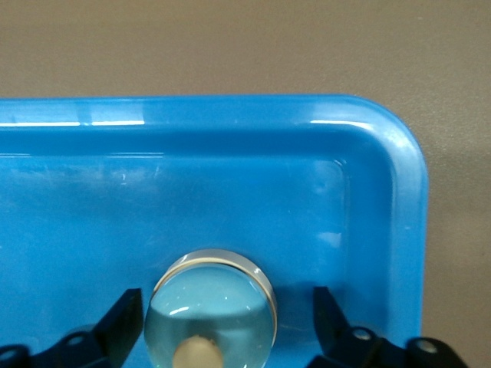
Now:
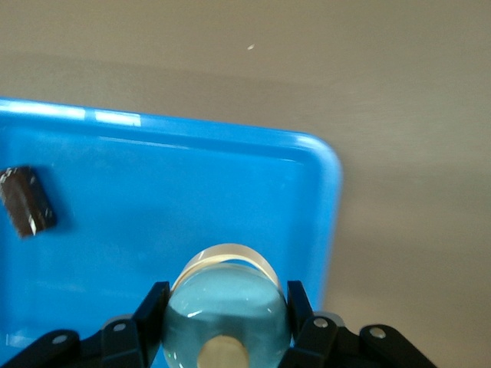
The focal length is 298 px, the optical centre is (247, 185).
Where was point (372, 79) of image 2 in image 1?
out of view
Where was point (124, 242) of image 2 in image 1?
[49, 330]
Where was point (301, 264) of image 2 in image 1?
hidden
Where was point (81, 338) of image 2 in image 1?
on the gripper
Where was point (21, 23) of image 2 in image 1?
out of view
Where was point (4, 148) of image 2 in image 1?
out of view
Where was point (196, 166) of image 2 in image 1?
[154, 188]
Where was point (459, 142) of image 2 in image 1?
out of view
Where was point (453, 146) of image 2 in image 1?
out of view
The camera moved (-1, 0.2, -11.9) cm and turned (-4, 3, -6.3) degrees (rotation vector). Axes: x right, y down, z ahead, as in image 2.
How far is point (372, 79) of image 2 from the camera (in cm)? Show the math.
Match in image 1: out of view, so can't triangulate
Depth ≈ 25.7 cm
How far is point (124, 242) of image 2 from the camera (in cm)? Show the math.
Match in image 1: (49, 330)
Lens distortion: small
Corrected for the turn = (49, 330) rotated by (4, -3, 6.3) degrees = (18, 287)
Parallax in x = 18 - 124 = -106 px
Pixels from centre = 18 - 247 = -229 px
Depth = (focal length × move right - pixels from centre × move ahead) / parallax = (298 × (-1) - (-229) × (-11.9)) / (-106) = (-298 - 2725.1) / (-106) = -3023.1 / (-106) = 28.5 cm
